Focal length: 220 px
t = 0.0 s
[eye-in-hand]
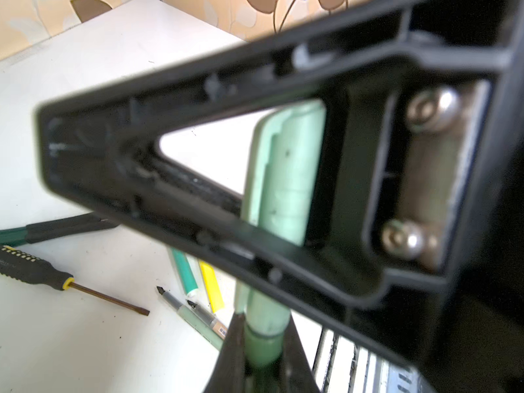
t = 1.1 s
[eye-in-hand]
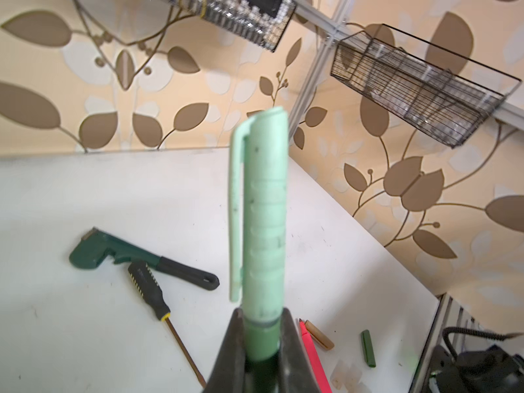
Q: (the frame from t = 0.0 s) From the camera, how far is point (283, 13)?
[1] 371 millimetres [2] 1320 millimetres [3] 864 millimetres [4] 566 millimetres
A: 4
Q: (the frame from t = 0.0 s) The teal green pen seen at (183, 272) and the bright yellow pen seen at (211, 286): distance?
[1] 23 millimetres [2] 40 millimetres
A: 2
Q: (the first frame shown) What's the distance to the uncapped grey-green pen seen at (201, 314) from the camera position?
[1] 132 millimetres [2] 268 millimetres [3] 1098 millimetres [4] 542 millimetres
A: 2
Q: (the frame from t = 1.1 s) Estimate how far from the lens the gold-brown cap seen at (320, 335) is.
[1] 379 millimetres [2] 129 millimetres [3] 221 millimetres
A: 1
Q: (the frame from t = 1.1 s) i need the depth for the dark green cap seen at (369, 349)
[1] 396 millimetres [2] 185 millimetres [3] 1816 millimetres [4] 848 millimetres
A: 1
